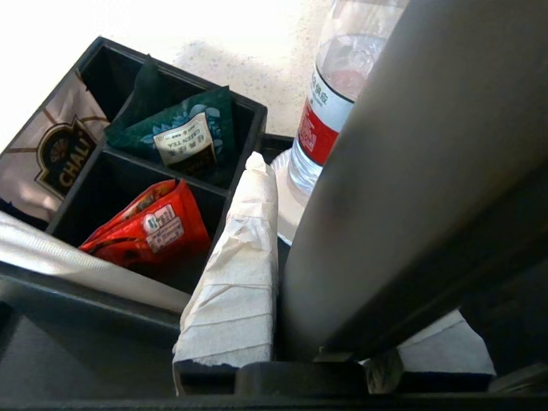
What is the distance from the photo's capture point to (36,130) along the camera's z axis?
0.642 ft

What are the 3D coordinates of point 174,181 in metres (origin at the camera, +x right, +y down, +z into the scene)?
(-0.057, -0.014, 0.213)

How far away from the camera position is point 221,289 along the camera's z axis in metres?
0.09

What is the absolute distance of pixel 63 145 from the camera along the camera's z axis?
0.21 metres

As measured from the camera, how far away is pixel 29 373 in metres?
0.20

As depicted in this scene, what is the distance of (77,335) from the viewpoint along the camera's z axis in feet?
0.71

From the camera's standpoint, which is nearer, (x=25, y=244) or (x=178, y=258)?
(x=25, y=244)

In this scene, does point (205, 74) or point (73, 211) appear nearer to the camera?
point (73, 211)

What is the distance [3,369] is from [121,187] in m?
0.12

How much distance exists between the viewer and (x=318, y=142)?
0.22m

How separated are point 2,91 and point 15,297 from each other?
0.19 meters

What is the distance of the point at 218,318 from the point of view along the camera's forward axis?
0.08 meters

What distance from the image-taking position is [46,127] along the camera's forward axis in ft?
0.66

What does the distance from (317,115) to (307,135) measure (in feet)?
0.06

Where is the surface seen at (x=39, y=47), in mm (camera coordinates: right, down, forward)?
(-202, -136, 316)

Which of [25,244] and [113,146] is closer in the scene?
[25,244]

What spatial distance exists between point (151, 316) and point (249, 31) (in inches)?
11.88
